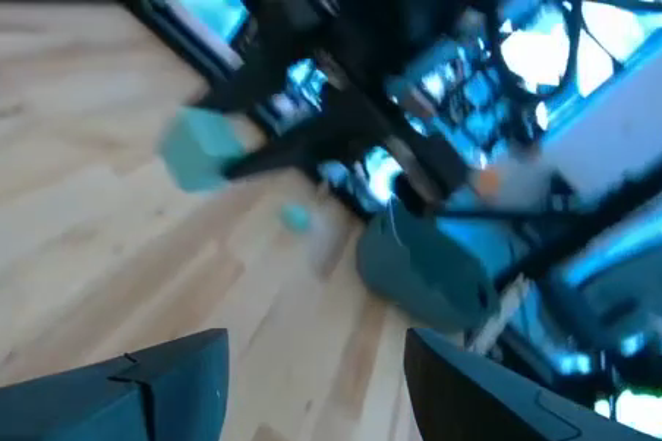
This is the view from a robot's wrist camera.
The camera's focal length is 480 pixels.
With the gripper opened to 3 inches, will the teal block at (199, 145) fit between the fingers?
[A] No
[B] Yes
[B]
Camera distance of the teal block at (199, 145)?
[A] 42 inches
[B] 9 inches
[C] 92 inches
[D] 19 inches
[B]
